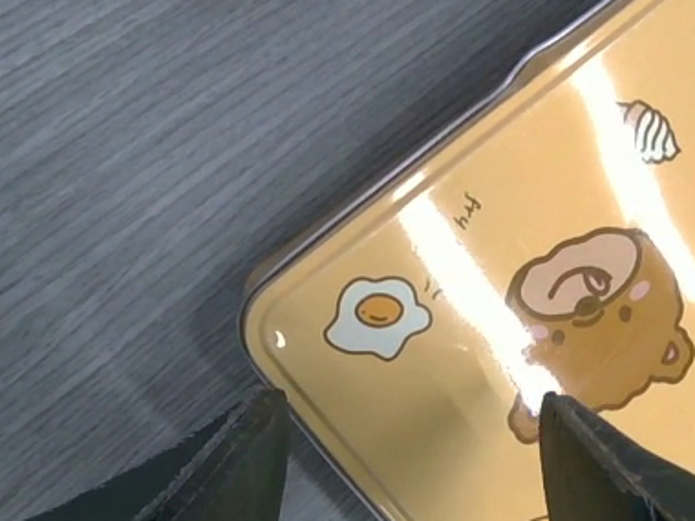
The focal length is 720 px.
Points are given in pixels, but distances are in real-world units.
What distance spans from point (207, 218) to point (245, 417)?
0.287 ft

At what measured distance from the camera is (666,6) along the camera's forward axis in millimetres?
169

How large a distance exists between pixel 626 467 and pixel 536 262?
7.9 centimetres

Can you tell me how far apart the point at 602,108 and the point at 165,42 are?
0.12 m

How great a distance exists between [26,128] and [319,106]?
0.249 feet

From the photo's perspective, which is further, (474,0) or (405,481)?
(474,0)

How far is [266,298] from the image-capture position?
0.15 metres

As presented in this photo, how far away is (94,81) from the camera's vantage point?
0.19 meters

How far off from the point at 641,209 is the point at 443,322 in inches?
2.30

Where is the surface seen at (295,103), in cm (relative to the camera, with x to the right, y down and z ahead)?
(-1.4, -4.4, 21.2)

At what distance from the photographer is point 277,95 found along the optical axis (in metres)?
0.21

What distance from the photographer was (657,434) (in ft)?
0.58

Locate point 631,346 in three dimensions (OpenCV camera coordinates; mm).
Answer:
(72, 22, 175)

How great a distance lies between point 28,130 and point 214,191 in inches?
1.83

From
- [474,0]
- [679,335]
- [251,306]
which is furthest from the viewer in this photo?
[474,0]

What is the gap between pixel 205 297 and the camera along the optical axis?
0.20 m

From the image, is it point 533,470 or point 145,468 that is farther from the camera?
point 533,470

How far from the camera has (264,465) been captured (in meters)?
0.12

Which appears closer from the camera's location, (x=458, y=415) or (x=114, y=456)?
(x=458, y=415)

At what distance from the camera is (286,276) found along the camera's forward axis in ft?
0.50

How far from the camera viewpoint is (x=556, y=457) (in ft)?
0.41

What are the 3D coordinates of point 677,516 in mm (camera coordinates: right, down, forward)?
(37, 29, 76)

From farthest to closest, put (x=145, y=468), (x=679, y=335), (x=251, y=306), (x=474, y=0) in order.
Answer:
(x=474, y=0) > (x=679, y=335) > (x=251, y=306) > (x=145, y=468)
